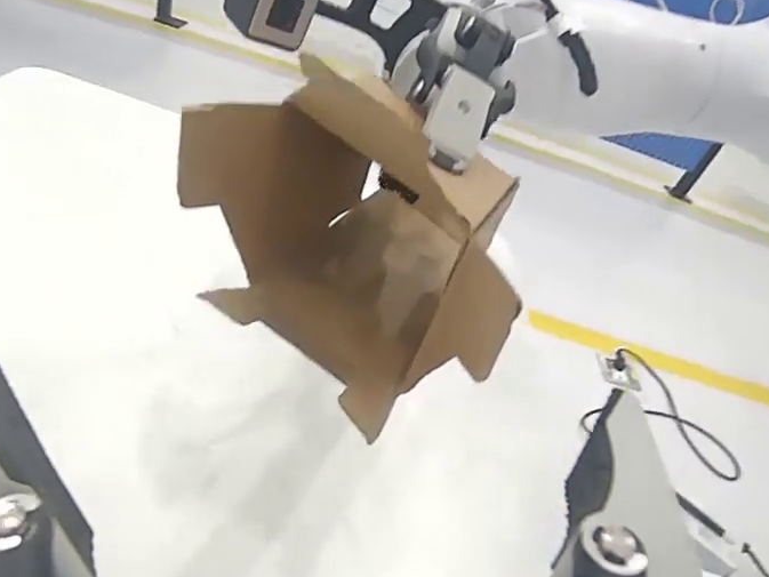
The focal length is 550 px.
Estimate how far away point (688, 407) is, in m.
1.58
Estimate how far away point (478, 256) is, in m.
0.18
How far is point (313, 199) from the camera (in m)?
0.26
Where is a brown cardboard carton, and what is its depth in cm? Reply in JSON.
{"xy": [383, 289], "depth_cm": 27.0}
